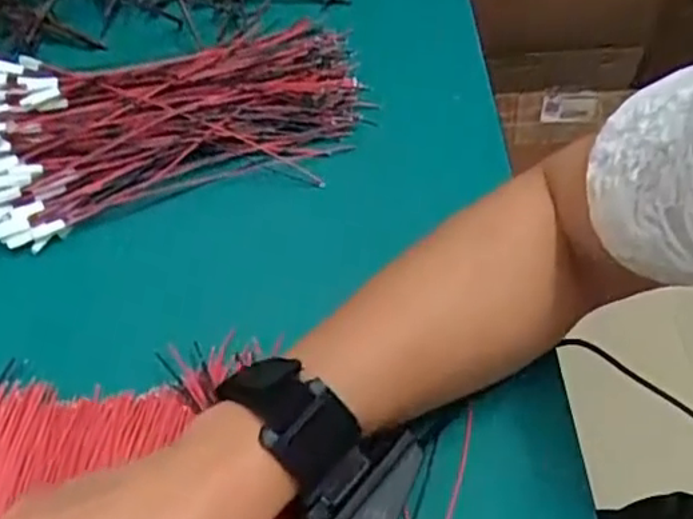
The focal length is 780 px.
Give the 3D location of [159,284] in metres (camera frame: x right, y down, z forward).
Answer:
(-0.131, 0.018, 0.544)

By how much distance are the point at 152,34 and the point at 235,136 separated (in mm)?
150

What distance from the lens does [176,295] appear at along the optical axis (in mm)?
550

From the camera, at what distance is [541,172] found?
1.226 ft

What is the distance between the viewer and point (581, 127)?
3.964 ft

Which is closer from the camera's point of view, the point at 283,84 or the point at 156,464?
the point at 156,464

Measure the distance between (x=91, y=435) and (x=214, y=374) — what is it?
0.067m

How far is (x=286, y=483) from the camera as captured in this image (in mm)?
295

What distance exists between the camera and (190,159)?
49.6cm

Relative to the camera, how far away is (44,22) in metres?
0.581

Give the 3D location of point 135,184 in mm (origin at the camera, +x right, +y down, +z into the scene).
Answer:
(-131, -46, 485)

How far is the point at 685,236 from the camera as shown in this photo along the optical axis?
30.9 cm

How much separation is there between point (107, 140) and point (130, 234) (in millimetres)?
63

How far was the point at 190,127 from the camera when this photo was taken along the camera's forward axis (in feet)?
1.617

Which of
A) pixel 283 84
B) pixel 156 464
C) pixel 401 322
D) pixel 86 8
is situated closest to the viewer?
pixel 156 464

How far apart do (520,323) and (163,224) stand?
0.253 m

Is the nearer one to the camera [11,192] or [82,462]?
[82,462]

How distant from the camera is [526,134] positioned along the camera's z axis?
1187mm

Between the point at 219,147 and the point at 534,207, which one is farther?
the point at 219,147

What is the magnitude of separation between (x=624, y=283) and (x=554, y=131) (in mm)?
862

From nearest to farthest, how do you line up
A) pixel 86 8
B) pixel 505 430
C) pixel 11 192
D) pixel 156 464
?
pixel 156 464, pixel 505 430, pixel 11 192, pixel 86 8

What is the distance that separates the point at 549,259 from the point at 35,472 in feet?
0.860

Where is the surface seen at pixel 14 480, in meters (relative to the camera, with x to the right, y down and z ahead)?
(-0.156, 0.104, 0.362)
